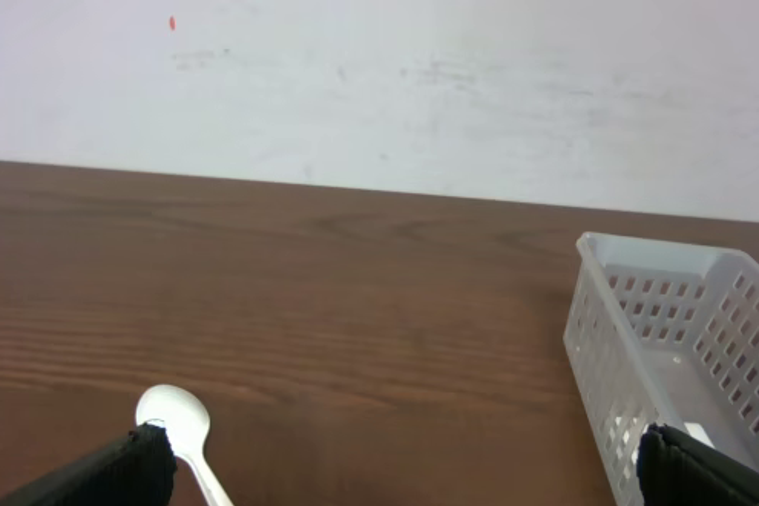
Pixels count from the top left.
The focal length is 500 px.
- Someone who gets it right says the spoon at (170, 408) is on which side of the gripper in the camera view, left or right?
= left
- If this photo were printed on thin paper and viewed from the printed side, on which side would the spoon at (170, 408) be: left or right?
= left
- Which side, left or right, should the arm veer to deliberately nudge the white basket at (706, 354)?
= right
